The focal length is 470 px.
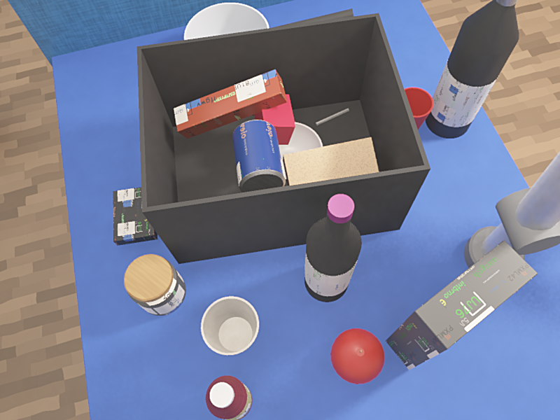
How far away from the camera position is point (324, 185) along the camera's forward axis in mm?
654

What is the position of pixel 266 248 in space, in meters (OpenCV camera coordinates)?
(-0.024, 0.069, 0.839)

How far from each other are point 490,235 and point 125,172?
67.0 centimetres

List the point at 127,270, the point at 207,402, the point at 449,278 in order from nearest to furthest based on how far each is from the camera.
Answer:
the point at 207,402 < the point at 127,270 < the point at 449,278

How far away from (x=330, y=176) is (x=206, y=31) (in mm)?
464

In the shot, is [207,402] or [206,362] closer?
[207,402]

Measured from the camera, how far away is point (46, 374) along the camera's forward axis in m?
1.390

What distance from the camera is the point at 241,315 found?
0.784 meters

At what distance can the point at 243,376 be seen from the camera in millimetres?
758

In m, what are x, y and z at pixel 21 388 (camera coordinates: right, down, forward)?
(-0.750, 0.519, 1.376)

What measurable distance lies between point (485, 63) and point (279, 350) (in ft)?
1.841

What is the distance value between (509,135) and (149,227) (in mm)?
1374

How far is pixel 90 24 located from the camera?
1.010 m

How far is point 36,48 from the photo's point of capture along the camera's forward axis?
1932mm

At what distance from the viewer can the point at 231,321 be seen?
0.791 meters

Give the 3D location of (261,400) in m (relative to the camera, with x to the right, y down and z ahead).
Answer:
(-0.029, 0.297, 0.742)

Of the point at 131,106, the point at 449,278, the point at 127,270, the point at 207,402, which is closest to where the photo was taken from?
the point at 207,402

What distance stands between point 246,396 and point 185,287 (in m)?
0.235

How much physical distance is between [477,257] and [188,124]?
0.544 metres

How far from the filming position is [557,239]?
655 mm

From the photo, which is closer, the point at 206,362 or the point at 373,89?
the point at 206,362

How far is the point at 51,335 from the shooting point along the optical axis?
143.8 centimetres
